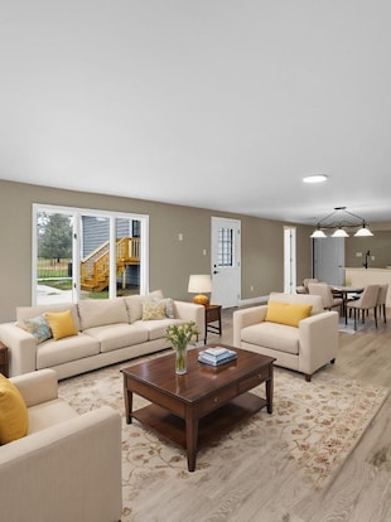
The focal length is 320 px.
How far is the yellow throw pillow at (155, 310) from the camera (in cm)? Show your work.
Edge pixels: (142, 310), (166, 311)
Physical size ≈ 34.0 cm
Apparent size = √((166 − 142)² + (311 − 310)²) = 24 px
Depth = focal length × physical size / apparent size = 320 × 34.0 / 24 = 453.3 cm
